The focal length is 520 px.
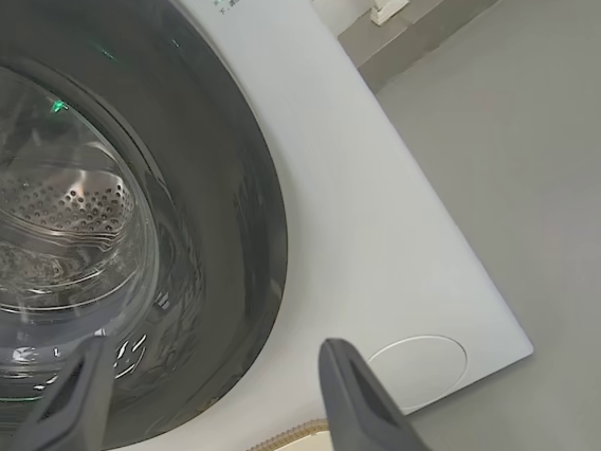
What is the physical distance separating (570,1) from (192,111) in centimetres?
81.7

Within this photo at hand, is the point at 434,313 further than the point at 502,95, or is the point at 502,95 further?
the point at 502,95

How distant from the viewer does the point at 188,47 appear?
0.278 meters

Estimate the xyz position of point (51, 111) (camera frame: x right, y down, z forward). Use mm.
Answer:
(-179, -84, 355)

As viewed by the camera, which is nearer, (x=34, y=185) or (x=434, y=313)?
(x=34, y=185)

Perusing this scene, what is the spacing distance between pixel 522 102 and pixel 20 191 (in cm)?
69.4

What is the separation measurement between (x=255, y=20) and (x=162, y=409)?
12.53 inches

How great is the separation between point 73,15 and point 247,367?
280mm

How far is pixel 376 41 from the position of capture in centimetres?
105.4

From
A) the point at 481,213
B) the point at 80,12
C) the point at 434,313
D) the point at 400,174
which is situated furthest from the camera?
the point at 481,213

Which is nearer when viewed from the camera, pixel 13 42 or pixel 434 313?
pixel 13 42

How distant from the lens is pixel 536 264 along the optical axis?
2.005 ft

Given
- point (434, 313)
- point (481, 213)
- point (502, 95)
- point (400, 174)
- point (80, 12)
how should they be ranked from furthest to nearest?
point (502, 95)
point (481, 213)
point (434, 313)
point (400, 174)
point (80, 12)

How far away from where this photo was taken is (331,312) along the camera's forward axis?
0.449m

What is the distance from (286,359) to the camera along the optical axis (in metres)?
0.470

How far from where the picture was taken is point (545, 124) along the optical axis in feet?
2.470

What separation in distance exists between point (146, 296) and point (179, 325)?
0.137 feet

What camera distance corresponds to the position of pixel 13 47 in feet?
0.892

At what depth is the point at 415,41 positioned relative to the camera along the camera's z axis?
1.042 metres

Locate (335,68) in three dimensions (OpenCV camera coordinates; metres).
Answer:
(0.021, -0.098, 0.342)

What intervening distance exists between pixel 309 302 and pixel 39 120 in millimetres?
257

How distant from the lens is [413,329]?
18.67 inches

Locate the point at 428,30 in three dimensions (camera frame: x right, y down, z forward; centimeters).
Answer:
(22.9, -35.8, 103.4)
